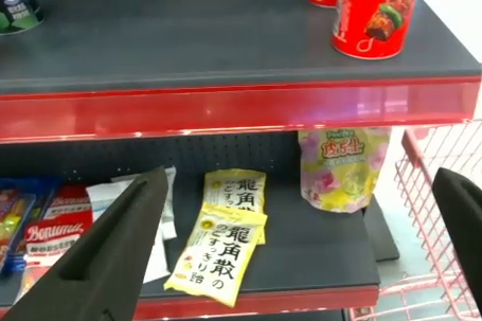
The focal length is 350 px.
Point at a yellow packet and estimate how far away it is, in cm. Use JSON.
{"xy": [226, 238], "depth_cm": 64.7}
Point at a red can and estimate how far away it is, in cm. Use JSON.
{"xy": [371, 25], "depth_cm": 28.8}
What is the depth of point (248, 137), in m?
0.725
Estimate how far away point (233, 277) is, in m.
0.598
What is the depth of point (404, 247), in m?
1.214
